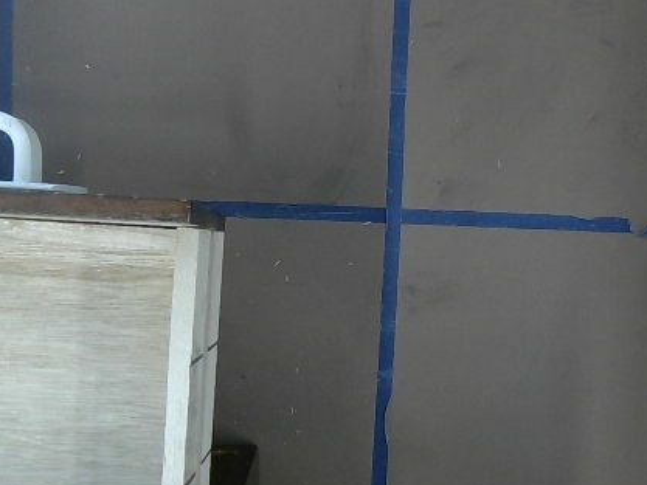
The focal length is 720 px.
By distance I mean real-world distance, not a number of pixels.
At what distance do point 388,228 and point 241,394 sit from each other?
5.66 inches

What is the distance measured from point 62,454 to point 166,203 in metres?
0.15

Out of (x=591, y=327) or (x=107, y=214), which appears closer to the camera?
(x=107, y=214)

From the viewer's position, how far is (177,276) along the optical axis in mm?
298

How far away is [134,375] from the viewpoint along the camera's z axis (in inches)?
13.66

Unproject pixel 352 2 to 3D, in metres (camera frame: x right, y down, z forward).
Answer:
(0.018, -0.148, 0.447)

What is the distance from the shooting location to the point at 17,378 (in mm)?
349

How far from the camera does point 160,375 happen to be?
346mm

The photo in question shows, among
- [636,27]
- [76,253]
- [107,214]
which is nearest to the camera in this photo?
[107,214]

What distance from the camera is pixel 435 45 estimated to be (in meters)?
0.45

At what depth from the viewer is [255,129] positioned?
0.46 metres

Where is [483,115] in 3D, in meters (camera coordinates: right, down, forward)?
(0.101, -0.080, 0.450)

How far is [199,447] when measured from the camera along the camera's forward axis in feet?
1.07

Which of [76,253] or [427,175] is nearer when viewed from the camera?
[76,253]

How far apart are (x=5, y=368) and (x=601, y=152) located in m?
0.36

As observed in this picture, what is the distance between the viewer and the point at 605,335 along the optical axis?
459 millimetres

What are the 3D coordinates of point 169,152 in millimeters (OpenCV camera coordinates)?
(-95, -56, 459)

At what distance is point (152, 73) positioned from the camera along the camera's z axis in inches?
17.93

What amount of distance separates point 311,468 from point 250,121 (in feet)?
0.75

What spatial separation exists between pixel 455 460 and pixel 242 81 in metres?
0.28

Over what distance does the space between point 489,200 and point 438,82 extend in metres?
0.08

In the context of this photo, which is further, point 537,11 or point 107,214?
point 537,11

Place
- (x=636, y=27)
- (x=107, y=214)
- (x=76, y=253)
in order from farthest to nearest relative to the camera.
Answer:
1. (x=636, y=27)
2. (x=76, y=253)
3. (x=107, y=214)
